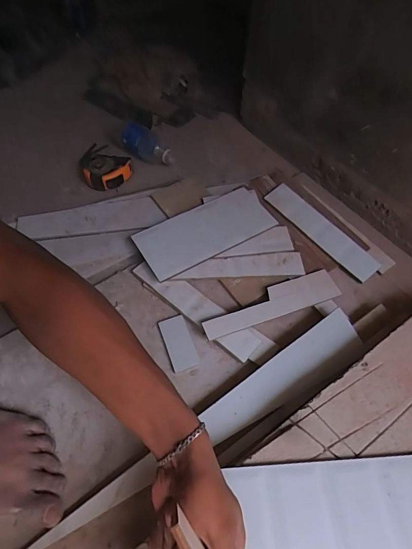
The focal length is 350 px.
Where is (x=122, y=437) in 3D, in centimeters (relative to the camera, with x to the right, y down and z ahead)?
(-11.6, 22.5, 48.0)

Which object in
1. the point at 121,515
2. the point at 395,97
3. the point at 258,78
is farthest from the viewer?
the point at 258,78

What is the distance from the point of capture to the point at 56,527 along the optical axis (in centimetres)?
41.5

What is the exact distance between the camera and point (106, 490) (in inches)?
17.16

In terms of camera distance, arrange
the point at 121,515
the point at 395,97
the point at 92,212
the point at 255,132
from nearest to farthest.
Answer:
the point at 121,515 → the point at 395,97 → the point at 92,212 → the point at 255,132

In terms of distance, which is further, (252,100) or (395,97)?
(252,100)

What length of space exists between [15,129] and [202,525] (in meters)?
0.957

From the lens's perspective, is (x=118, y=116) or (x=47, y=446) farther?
(x=118, y=116)

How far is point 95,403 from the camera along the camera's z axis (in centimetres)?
50.6

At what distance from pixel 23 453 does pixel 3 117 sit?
2.720ft

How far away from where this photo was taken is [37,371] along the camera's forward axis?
0.532 metres

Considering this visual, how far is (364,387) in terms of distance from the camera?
0.452 m

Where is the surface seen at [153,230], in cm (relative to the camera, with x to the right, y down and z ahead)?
(-9.5, -8.0, 63.0)

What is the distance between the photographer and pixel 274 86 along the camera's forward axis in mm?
765

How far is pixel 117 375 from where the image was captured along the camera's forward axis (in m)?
0.333

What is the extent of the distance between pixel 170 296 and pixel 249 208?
8.76 inches

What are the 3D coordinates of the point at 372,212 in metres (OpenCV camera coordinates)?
(0.328, -0.122, 0.683)

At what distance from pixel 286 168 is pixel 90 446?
0.656 m

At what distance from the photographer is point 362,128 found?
60.4 cm

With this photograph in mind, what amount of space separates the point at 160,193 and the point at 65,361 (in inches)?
17.27

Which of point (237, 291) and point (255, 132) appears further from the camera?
point (255, 132)

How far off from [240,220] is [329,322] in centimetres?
23.2

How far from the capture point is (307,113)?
697 millimetres
